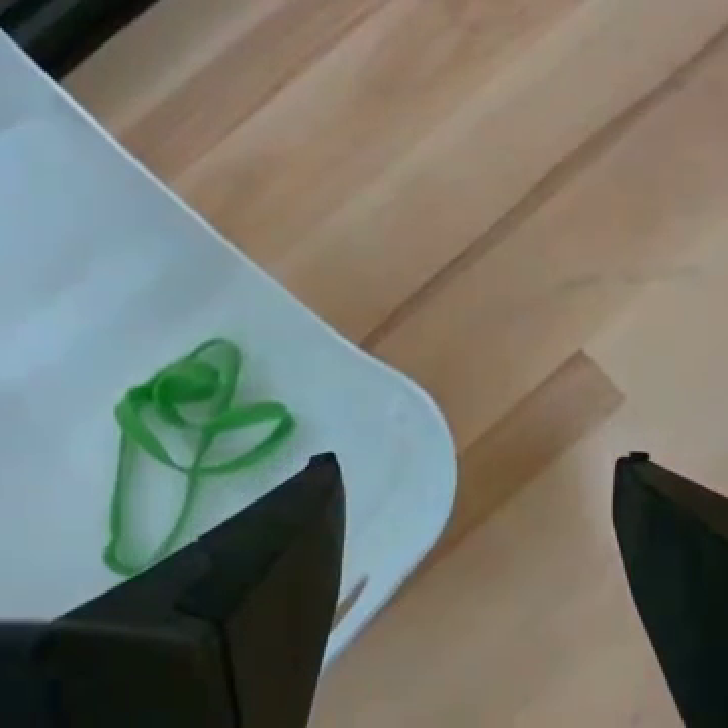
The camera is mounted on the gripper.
[request] Which side would I find the white basket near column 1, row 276 on relative to my fingers, left or right?
(A) left
(B) right
[reply] A
[request] In the gripper's frame of reference, is the white basket up or down from the jaws' axis, and how much? Report lengths in centimetres. No need to be exact.
[reply] up by 1 cm
[request] Forward gap along the gripper's pointing direction between gripper tips and the white basket?
(A) 3 cm
(B) 6 cm
(C) 11 cm
[reply] C
